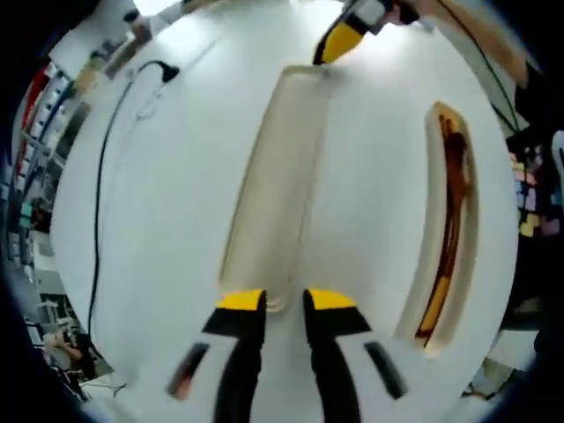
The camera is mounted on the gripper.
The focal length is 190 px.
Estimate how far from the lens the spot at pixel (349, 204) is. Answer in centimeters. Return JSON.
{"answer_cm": 12.9}

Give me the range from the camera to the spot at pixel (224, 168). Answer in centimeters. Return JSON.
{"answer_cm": 14.7}

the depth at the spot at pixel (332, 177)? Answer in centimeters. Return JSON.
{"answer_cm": 13.5}

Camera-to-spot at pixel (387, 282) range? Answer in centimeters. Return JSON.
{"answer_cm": 11.2}

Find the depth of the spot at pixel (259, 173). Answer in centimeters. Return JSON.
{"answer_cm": 14.2}

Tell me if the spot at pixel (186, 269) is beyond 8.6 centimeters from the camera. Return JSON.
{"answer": true}

